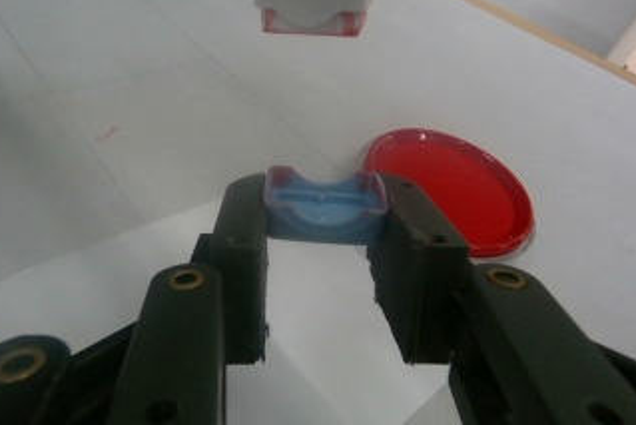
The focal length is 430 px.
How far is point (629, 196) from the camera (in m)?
0.235
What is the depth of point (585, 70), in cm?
35.7
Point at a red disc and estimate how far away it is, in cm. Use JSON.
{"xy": [479, 194], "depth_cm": 18.9}
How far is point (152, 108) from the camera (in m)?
0.212
